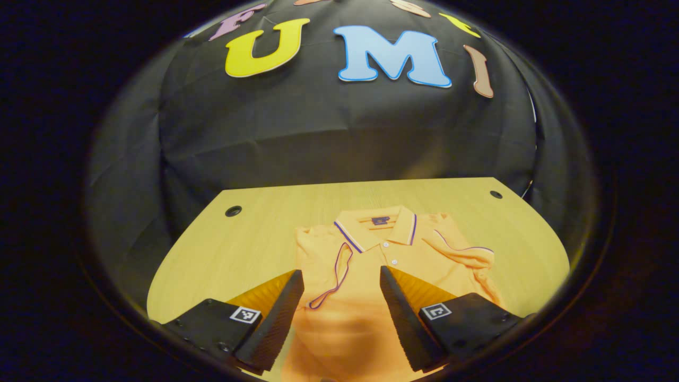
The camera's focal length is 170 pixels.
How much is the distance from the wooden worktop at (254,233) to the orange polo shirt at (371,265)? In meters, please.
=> 0.275 m
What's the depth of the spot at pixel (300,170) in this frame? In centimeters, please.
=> 54.5 cm
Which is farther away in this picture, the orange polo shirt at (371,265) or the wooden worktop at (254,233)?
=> The wooden worktop
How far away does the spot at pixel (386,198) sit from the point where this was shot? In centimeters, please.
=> 45.6 cm
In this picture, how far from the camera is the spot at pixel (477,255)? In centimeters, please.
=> 21.3 cm
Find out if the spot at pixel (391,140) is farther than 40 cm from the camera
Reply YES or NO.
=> YES
